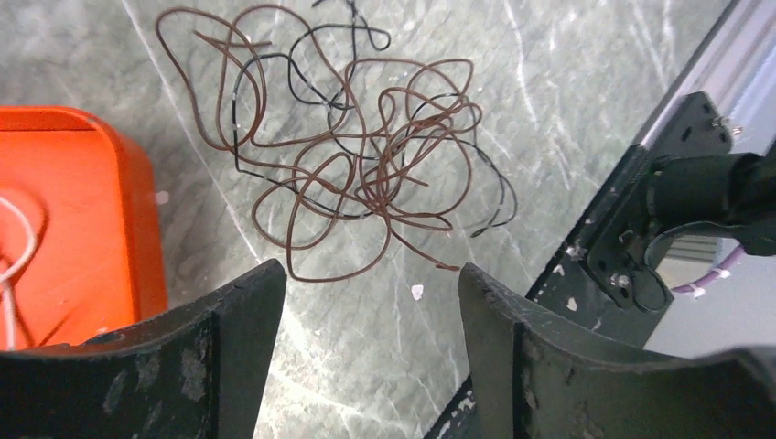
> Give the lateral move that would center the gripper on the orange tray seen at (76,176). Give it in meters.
Left by 0.146 meters.
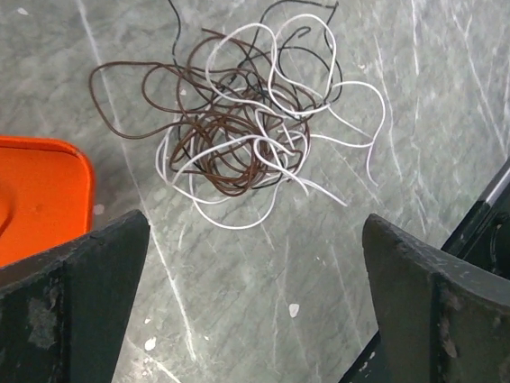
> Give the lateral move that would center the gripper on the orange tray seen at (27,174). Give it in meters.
Left by 0.139 meters.
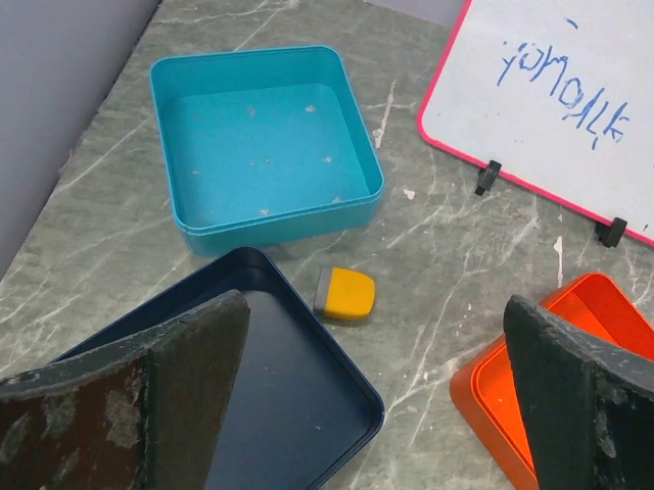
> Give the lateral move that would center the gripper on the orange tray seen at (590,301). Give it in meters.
Right by 0.211 meters.
